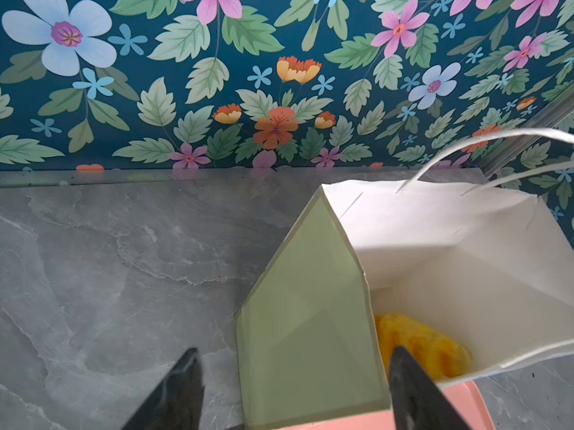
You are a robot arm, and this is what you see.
Input: Am I, at my fingertips, closer than 50 centimeters to the glossy golden croissant located at [443, 359]? Answer in JSON.
Output: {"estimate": true}
